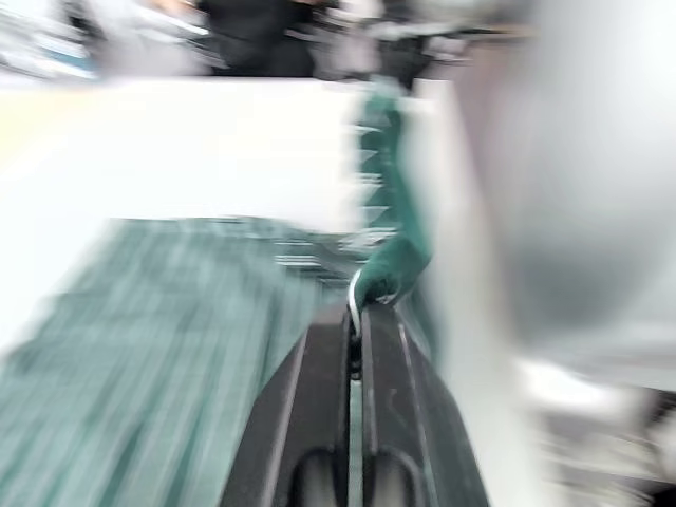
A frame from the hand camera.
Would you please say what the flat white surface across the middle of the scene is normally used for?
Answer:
It is normally used as a work surface for putting things on.
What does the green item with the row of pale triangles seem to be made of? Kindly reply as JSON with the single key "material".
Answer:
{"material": "fabric"}
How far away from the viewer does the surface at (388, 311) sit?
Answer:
Seen from the camera, the surface at (388, 311) lies at a depth of 7.9 cm.
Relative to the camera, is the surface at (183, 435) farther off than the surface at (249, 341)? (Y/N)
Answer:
N
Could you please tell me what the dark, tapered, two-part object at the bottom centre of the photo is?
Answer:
It is a gripper, with its two jaws closed together.
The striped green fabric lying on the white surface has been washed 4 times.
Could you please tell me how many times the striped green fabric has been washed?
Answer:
4 times
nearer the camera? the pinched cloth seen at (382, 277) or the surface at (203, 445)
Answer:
Between the pinched cloth seen at (382, 277) and the surface at (203, 445), the one more in the foreground is the pinched cloth seen at (382, 277).
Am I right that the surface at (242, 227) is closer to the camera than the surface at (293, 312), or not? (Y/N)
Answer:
N
